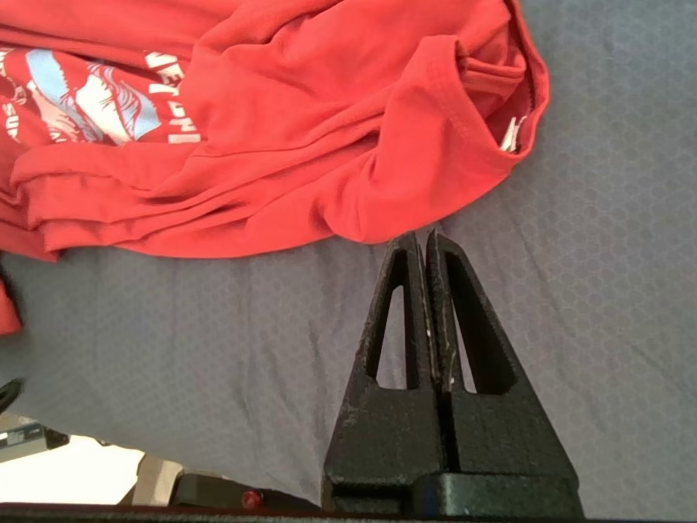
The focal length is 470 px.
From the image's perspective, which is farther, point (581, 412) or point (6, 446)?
point (6, 446)

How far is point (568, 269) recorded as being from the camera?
9.05 inches

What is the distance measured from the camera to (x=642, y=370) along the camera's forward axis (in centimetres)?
21.4

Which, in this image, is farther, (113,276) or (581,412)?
(113,276)

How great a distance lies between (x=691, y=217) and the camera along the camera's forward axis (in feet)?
0.695

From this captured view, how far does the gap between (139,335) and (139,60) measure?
7.33 inches

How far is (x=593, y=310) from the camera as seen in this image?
0.224 meters

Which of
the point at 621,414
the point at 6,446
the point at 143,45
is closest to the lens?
the point at 621,414

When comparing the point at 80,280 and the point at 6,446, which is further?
the point at 6,446

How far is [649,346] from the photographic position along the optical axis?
0.214m

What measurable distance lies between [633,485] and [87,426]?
1.217 feet

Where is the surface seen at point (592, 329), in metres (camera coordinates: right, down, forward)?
(0.121, 0.034, 0.223)

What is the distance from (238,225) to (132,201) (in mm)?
81

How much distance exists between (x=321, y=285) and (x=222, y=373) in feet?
0.294

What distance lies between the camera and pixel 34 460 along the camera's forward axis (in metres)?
1.118

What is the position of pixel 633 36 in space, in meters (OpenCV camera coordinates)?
(0.144, -0.114, 0.225)

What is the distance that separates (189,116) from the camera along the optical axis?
28.1 cm

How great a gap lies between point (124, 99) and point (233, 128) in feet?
0.363

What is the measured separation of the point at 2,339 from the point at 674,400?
1.532ft

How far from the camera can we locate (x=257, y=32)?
261 mm

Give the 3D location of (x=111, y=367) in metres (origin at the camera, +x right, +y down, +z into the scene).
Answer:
(-0.171, 0.077, 0.349)

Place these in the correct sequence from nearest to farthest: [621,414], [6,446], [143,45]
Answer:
[621,414] → [143,45] → [6,446]

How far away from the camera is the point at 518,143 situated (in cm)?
22.1
